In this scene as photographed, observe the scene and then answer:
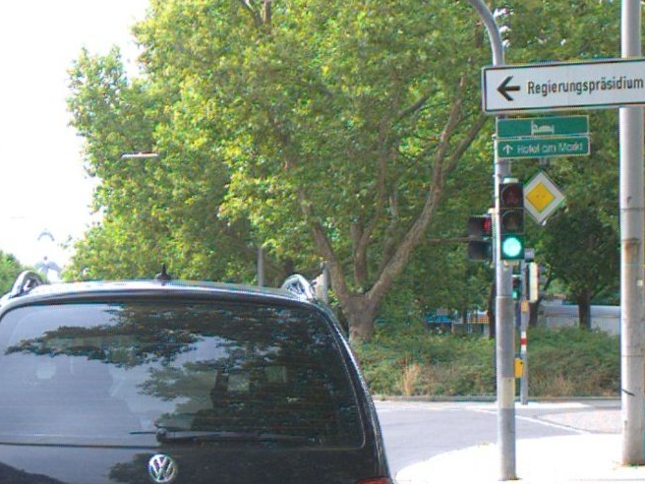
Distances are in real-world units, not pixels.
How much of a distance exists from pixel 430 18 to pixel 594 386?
941 centimetres

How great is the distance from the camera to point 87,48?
61.8 metres

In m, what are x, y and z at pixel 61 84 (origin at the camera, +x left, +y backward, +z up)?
(10.16, -61.65, 5.88)

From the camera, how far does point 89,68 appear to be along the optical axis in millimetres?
61795

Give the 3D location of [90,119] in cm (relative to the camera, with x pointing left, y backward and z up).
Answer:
(892, -6088, 449)

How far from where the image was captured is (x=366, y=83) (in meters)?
37.2

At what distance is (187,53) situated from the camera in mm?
39799

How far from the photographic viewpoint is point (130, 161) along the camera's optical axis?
205 ft

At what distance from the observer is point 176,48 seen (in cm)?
3966

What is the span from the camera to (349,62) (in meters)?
37.6

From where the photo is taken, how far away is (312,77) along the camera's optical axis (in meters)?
46.9

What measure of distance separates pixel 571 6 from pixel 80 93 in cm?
2515

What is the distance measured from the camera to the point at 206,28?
39814mm

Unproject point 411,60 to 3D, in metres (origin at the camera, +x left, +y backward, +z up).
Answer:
(-1.97, -36.57, 3.88)

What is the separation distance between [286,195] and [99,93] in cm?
1703
